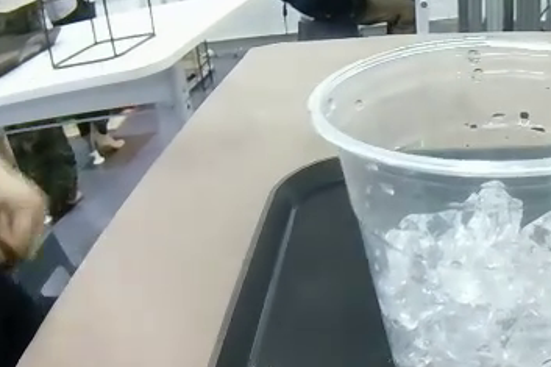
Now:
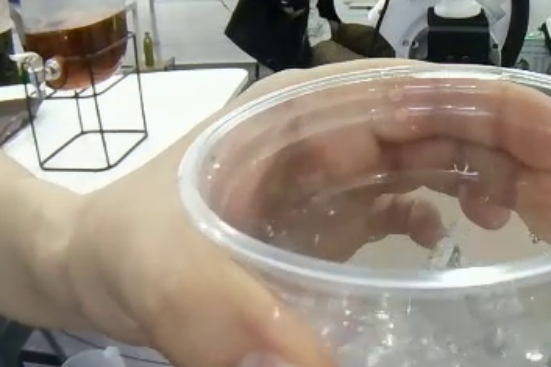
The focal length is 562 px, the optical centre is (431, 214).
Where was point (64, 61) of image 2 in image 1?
out of view
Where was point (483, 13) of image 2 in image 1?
out of view
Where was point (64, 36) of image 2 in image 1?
out of view
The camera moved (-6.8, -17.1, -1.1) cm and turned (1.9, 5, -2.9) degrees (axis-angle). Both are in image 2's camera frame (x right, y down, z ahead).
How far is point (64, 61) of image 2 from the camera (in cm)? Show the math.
Match in image 1: out of view, so can't triangulate
Depth ≈ 61.7 cm
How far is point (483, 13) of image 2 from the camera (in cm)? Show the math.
Match in image 1: out of view, so can't triangulate
Depth ≈ 44.6 cm
